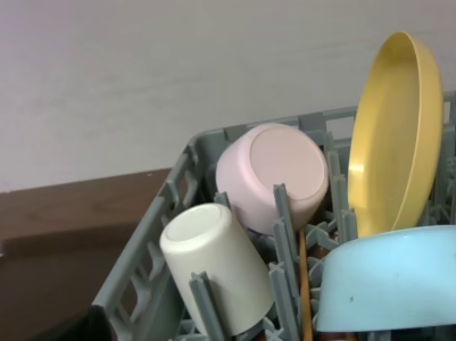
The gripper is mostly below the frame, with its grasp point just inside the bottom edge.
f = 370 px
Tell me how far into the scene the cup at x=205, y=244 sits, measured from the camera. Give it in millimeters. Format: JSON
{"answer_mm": 251}
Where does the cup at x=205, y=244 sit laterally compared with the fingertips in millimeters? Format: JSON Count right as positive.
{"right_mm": -55}
